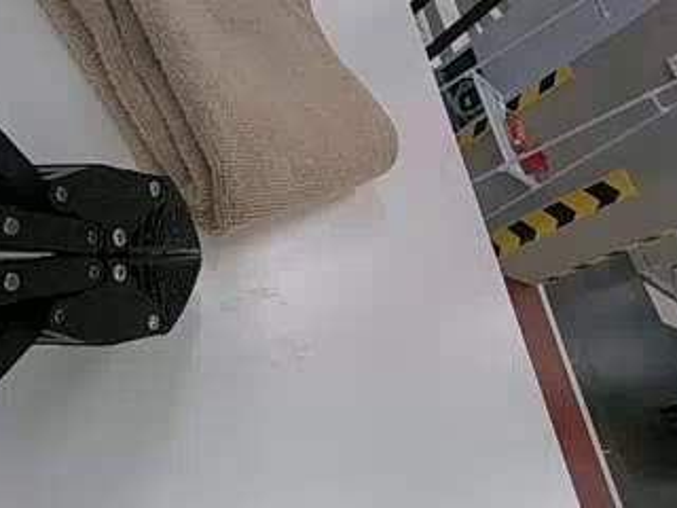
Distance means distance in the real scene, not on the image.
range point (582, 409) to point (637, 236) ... 106.3 centimeters.
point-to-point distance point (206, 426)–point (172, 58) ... 18.2 centimeters.
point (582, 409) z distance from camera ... 264.4 centimeters.
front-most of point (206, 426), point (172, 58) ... Point (206, 426).
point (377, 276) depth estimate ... 33.4 centimeters.
